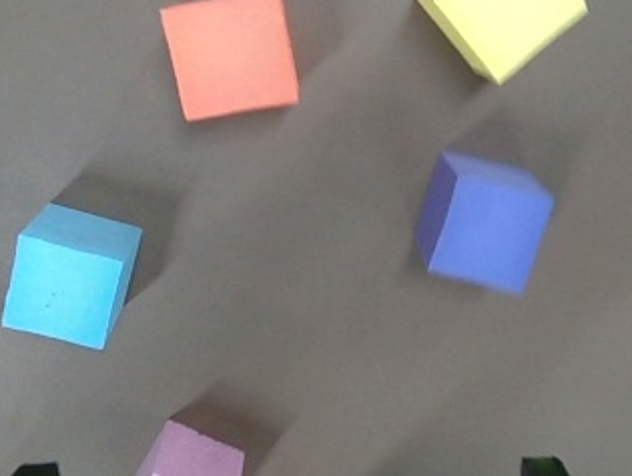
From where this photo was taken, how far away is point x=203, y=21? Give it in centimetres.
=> Estimated at 40 centimeters.
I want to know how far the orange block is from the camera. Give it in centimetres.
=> The orange block sits about 41 centimeters away.
